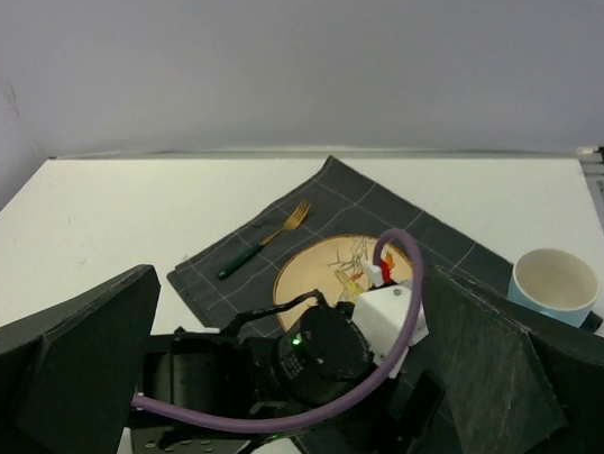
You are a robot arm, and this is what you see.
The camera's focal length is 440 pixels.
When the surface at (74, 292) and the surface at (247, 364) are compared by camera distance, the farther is the surface at (74, 292).
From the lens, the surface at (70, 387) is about 91 mm away.
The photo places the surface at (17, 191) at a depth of 973 mm.
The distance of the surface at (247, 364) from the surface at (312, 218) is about 424 mm.
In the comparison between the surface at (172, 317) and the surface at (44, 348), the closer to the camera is the surface at (44, 348).
